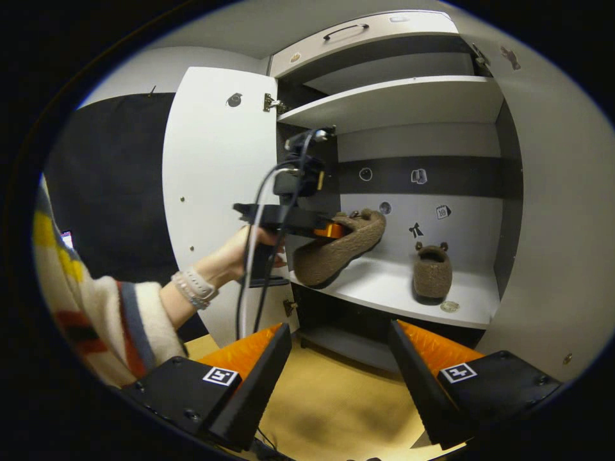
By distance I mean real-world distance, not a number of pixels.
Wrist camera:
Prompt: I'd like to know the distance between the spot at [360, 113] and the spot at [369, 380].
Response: About 0.803 m.

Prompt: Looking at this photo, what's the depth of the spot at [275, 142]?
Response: About 0.451 m.

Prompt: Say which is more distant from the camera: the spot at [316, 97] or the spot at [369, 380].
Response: The spot at [316, 97].

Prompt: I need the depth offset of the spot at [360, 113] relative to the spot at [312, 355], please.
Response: About -0.133 m.

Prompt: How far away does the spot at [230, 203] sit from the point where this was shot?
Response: About 0.394 m.

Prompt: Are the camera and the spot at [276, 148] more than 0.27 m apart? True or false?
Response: True.

